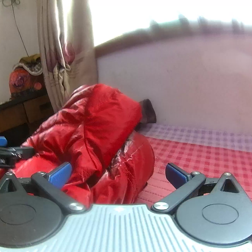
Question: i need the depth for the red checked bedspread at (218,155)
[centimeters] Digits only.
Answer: 29.6

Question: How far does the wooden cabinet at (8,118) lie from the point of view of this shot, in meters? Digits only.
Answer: 0.732

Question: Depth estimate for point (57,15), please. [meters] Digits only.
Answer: 0.502

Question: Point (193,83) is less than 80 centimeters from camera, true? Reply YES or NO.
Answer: YES

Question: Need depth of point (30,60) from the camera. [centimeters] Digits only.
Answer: 80.4

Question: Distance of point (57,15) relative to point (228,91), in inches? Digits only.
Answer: 31.0

